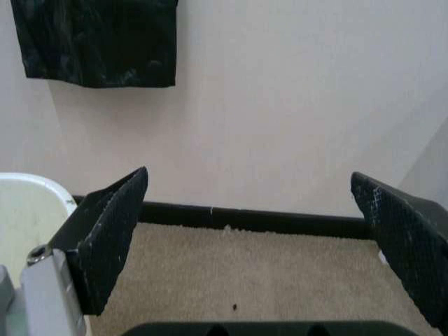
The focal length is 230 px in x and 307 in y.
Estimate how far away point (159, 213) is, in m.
0.615
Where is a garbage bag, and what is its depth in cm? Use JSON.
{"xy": [92, 43], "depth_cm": 38.7}
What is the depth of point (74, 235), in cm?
6.9
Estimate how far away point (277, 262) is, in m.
0.543
